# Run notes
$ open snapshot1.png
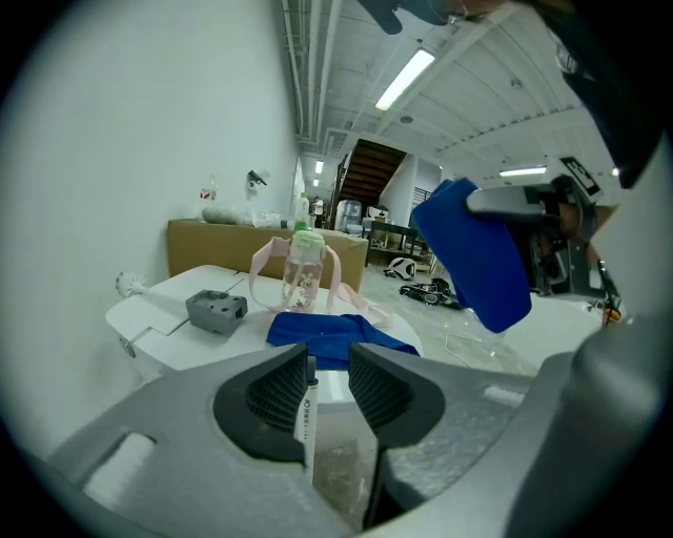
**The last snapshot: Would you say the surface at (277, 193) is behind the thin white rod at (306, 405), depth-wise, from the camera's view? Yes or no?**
yes

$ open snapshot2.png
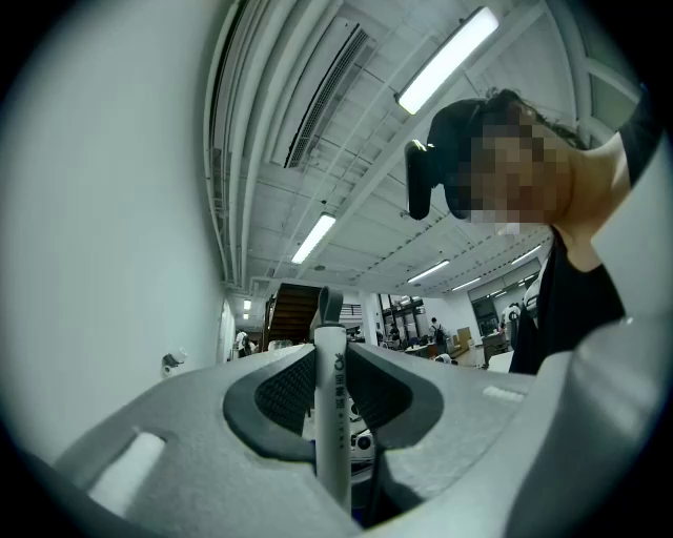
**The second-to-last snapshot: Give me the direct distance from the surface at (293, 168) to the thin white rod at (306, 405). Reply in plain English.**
4.28m

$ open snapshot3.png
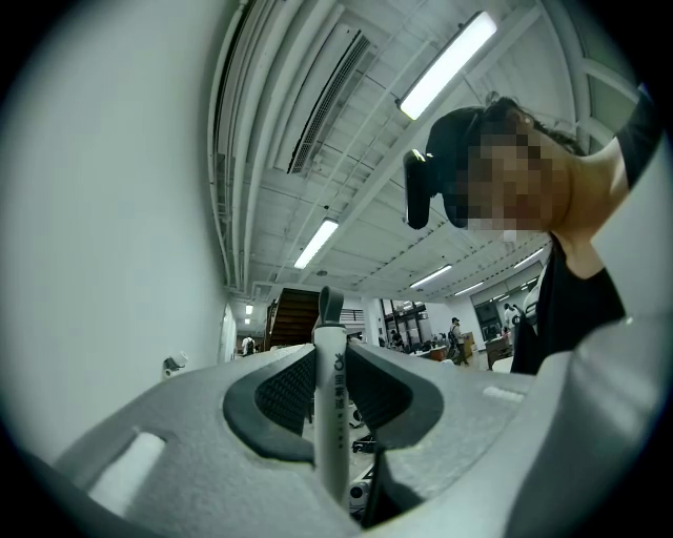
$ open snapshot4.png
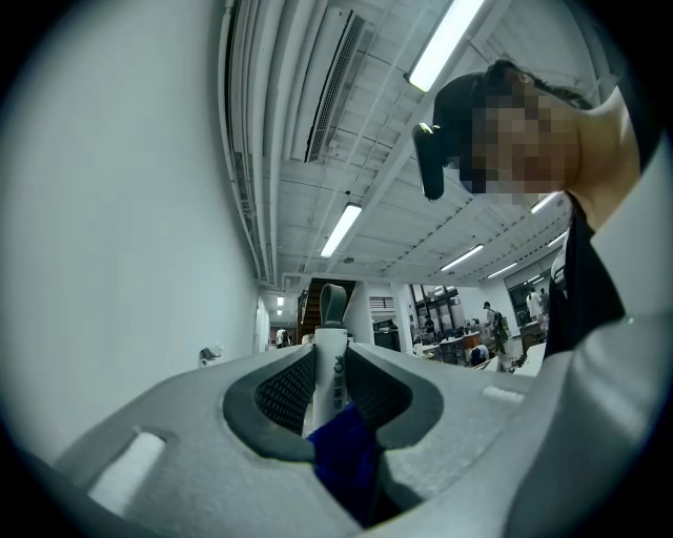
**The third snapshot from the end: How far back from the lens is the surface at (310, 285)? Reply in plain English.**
Somewhere near 4.02m.

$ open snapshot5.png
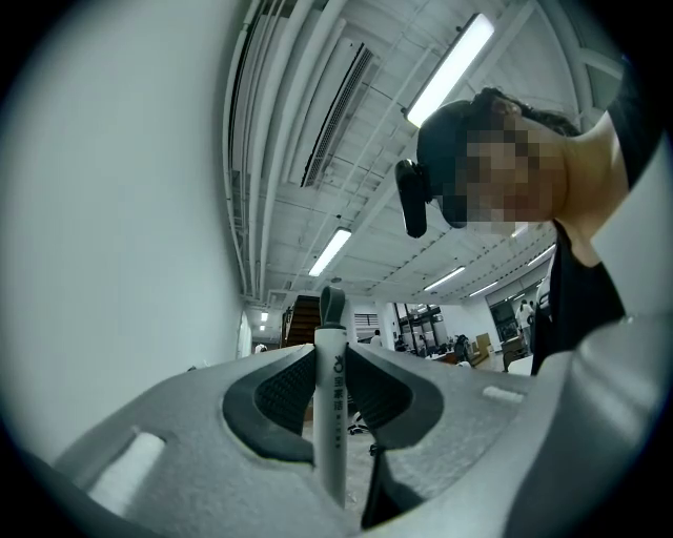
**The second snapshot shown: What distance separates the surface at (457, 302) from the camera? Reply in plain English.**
That's 5.00m.

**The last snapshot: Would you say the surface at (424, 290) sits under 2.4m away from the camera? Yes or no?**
no

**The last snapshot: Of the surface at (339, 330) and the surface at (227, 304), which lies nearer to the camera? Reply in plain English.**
It looks like the surface at (339, 330) is nearer.

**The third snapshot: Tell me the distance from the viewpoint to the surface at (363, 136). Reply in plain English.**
It's roughly 1.28m from the lens.

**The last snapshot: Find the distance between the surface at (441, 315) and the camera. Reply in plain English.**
It's 4.99m away.

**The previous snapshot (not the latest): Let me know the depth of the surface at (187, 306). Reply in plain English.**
About 0.91m from the camera.

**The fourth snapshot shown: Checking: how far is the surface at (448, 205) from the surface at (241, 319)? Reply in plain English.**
Close to 3.94m.

